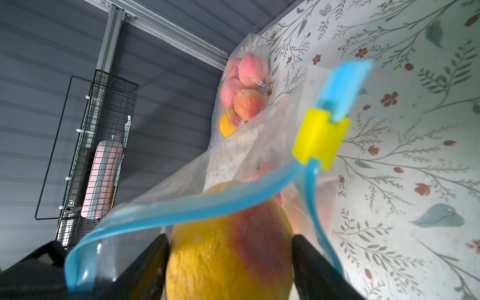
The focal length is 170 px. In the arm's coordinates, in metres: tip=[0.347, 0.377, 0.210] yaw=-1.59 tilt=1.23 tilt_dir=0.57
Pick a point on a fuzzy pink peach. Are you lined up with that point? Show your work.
Fuzzy pink peach: at (252, 67)
Going straight down, the gripper lands at: (233, 243)
Offset right in the picture ≈ -0.114 m (measured parallel to the ground, though from here the point appears right of the landing spot)
Offset up in the picture ≈ 0.319 m
Picture right, in the arm's axes = (cos(yaw), sin(yaw)) = (cos(-1.59), sin(-1.59)) = (-0.019, -1.000)
Picture up, in the arm's axes = (-sin(yaw), cos(yaw)) = (1.000, -0.019)
Move = offset right * picture right + offset up * picture up = -0.114 * (-0.019, -1.000) + 0.319 * (1.000, -0.019) = (0.321, 0.108) m
New position = tip + move = (0.347, 0.377) + (0.321, 0.108) = (0.668, 0.485) m
Distance to move = sqrt(0.321^2 + 0.108^2) = 0.339 m
Lined up (within 0.02 m)? 0.339 >= 0.02, so no
